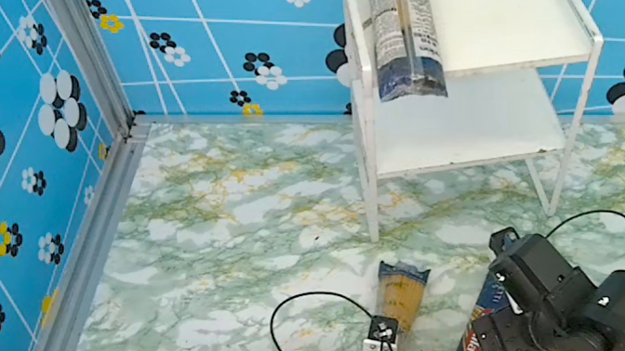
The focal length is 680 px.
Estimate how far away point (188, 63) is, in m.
1.178
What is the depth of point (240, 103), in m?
1.250
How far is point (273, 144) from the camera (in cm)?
119.6
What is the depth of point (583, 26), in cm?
85.4
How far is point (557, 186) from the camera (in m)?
1.034
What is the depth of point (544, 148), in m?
0.968
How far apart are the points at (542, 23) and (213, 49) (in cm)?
57.3
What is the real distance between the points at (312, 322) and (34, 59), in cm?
55.7
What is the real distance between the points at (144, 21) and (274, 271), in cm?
46.2
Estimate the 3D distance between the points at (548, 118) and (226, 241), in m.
0.529
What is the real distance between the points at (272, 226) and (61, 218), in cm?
34.8
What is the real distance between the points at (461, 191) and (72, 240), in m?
0.641
